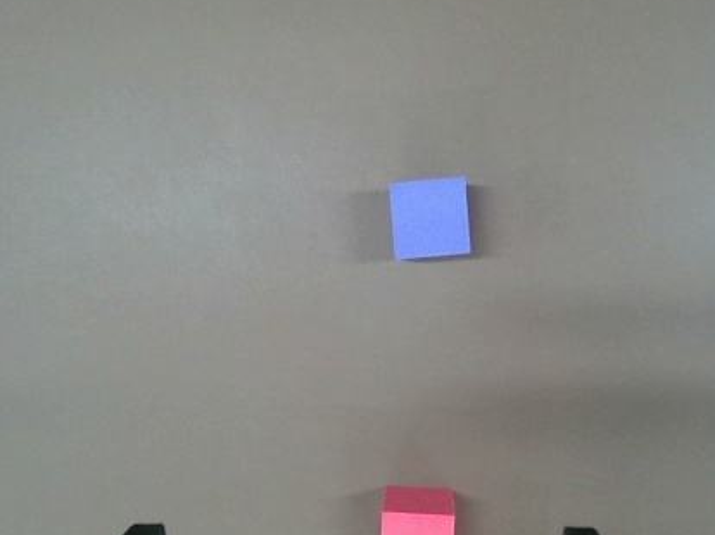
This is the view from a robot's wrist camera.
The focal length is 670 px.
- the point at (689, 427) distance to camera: 57.1 cm
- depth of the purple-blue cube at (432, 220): 53.1 cm
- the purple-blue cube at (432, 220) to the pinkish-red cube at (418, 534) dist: 26.0 cm
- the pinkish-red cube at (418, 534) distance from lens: 54.1 cm
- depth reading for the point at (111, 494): 62.2 cm
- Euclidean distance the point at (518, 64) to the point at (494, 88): 2.9 cm
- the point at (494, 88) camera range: 57.8 cm
